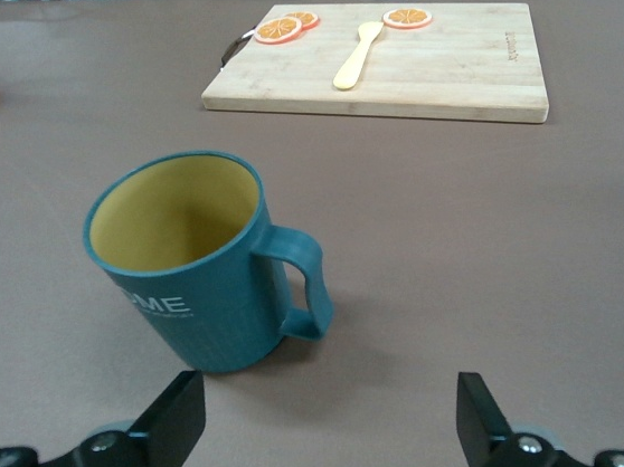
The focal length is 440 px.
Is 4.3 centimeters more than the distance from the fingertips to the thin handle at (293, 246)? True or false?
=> False
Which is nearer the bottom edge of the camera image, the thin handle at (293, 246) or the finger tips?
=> The finger tips
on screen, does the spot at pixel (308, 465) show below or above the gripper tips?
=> Below
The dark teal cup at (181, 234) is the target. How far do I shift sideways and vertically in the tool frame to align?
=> Left by 9.5 centimeters and up by 5.4 centimeters
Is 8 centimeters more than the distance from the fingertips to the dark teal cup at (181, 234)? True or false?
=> False
